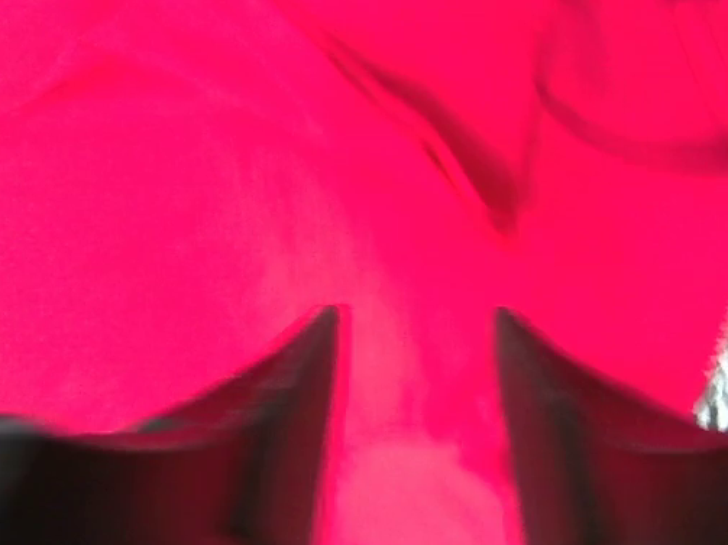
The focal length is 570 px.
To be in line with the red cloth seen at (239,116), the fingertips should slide 7 cm to the left.
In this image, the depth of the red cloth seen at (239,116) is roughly 23 cm.
